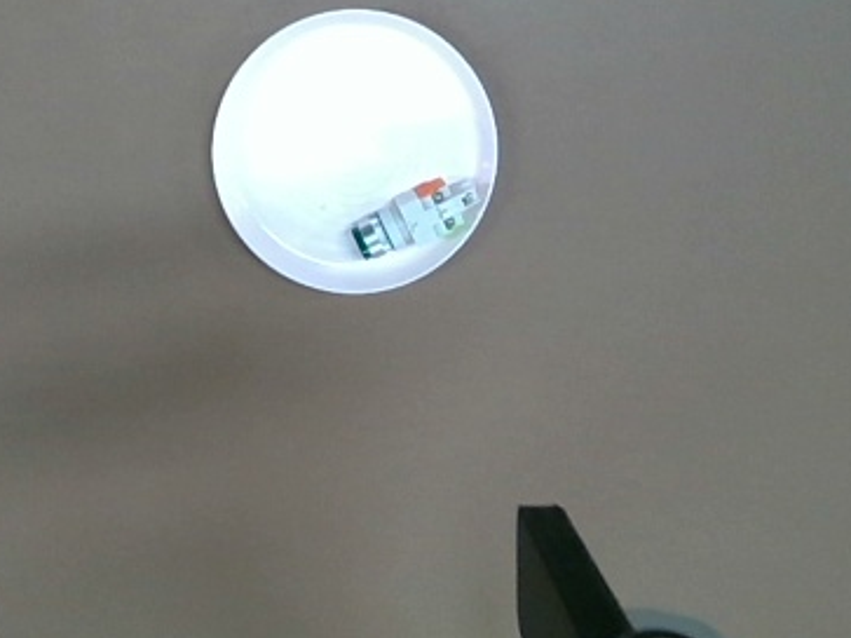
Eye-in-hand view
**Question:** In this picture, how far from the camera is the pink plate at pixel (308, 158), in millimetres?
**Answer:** Approximately 602 mm.

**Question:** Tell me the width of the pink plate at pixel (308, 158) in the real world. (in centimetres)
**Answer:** About 18.6 cm across.

